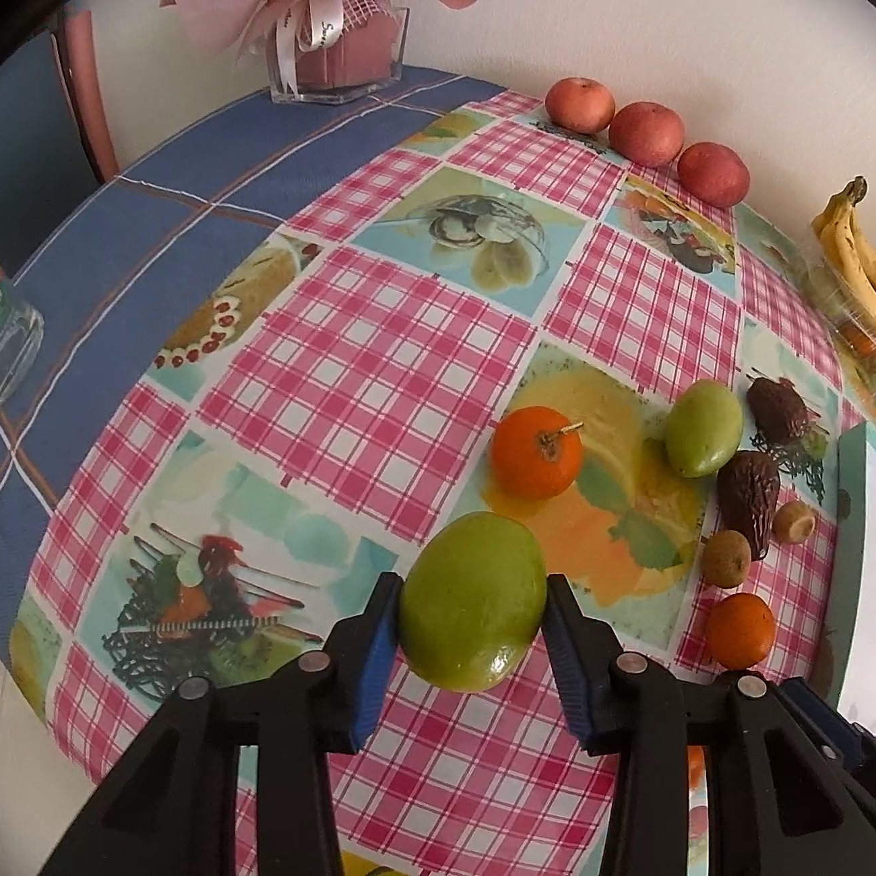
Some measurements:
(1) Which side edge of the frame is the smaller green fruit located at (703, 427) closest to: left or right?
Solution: right
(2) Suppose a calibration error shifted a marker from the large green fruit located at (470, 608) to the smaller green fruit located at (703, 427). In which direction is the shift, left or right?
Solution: right
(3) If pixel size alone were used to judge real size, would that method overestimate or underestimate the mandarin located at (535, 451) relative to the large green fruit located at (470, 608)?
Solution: underestimate
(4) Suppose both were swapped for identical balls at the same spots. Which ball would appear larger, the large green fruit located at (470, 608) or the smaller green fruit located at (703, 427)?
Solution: the large green fruit
